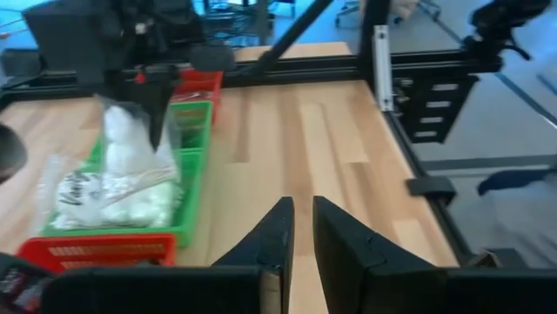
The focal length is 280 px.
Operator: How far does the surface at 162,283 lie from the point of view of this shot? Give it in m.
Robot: 0.034 m.
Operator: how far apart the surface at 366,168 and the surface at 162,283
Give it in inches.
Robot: 15.6 in.
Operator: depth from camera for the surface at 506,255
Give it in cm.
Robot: 25.1 cm.
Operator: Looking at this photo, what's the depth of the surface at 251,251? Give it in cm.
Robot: 6.3 cm.
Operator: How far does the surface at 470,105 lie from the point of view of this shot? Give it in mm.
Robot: 1932 mm.
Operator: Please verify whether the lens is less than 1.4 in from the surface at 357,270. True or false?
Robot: False.
